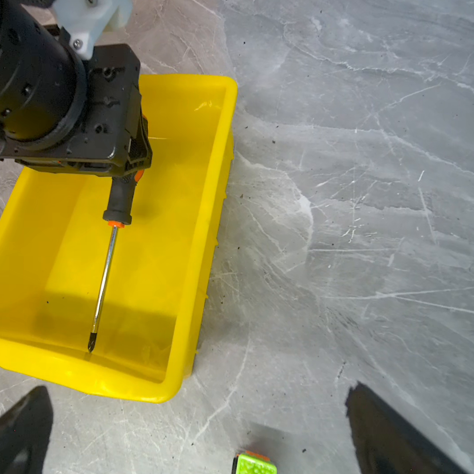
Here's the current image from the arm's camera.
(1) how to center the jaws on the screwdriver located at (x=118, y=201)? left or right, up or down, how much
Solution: 6.8 cm to the left, 0.5 cm up
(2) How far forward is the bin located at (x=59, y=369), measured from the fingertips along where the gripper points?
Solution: 7.9 cm
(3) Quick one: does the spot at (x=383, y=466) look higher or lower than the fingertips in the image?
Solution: lower
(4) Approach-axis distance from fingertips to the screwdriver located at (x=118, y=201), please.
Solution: 15.6 cm
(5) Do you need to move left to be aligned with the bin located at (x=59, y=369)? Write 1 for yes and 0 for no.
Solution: 1
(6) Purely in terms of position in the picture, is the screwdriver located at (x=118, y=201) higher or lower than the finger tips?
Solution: higher
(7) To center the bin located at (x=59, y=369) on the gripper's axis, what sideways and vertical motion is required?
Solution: 9.8 cm to the left, 7.8 cm down
